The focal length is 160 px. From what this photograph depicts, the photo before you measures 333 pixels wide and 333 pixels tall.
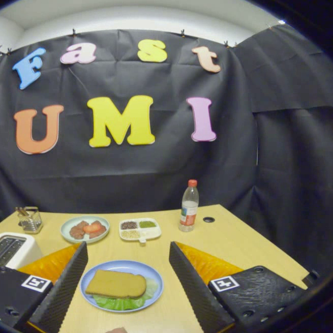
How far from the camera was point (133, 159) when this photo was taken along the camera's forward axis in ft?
2.826

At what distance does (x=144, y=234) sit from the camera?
0.555 metres

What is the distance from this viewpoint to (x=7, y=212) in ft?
2.013

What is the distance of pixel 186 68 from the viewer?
2.758 ft

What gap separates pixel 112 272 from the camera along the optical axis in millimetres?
310

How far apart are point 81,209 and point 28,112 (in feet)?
2.411

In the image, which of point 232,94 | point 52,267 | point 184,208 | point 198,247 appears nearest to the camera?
point 52,267

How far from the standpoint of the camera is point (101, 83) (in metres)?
0.748

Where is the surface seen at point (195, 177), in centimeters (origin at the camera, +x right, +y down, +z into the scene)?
(17.4, 7.4, 96.2)

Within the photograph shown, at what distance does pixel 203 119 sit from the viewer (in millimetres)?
904

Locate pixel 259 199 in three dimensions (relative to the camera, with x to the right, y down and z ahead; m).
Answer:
(0.646, 0.243, 0.957)

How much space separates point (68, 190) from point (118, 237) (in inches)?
17.47

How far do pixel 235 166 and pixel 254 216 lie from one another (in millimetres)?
435

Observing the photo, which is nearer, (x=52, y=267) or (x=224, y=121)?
(x=52, y=267)

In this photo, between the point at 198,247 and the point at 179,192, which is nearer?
the point at 198,247

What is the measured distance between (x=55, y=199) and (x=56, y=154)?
295 mm

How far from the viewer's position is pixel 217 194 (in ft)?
3.309

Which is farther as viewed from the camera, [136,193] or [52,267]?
[136,193]

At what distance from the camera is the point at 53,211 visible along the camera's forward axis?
73.8cm

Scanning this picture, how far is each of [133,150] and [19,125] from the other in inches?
28.07

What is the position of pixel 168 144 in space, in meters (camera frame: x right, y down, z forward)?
(0.016, -0.137, 0.892)

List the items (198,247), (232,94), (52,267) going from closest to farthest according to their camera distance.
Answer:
1. (52,267)
2. (198,247)
3. (232,94)

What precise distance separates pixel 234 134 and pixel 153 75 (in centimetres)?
62.8
